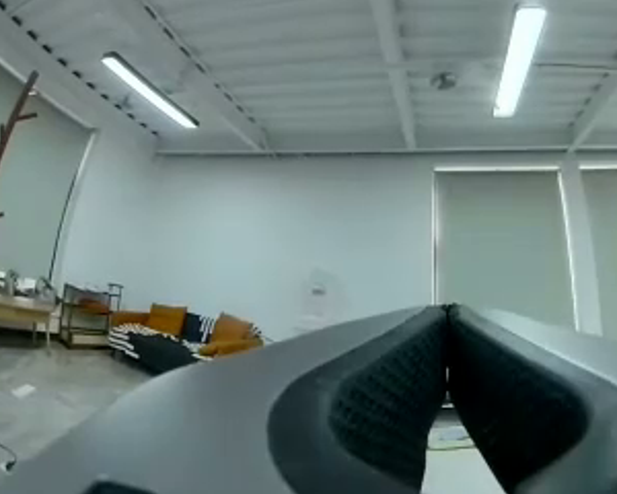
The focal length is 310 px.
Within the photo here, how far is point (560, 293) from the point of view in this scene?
120.84 inches

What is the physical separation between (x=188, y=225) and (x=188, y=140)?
1.383m

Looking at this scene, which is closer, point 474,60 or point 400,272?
point 474,60

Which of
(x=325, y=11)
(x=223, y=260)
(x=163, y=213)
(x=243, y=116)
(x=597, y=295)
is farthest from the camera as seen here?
(x=163, y=213)

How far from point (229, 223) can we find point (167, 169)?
175.8cm

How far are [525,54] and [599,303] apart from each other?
11.047 feet

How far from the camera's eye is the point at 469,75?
1965 millimetres

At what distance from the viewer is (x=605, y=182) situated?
285.9 cm

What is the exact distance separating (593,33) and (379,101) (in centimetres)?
235.9

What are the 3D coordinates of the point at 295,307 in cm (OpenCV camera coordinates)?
(-18.4, 78.1, 434.8)

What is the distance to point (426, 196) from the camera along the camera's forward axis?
3.814m

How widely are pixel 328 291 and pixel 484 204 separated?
2.297 metres

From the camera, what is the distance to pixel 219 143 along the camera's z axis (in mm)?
5068

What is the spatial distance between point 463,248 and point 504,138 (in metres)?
1.561

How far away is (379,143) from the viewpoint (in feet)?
13.000

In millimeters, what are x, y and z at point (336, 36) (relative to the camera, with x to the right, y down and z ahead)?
(108, -1768, 2328)

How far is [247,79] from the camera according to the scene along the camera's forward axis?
10.761 feet

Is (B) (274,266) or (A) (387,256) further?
(B) (274,266)

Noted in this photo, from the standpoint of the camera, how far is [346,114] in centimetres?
361.5

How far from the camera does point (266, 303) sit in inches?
178.01

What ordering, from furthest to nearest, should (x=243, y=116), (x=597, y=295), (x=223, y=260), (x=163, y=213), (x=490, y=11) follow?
1. (x=163, y=213)
2. (x=223, y=260)
3. (x=243, y=116)
4. (x=597, y=295)
5. (x=490, y=11)

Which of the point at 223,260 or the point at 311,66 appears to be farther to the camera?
the point at 223,260

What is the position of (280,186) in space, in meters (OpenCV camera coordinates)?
(-0.418, -0.852, 4.671)
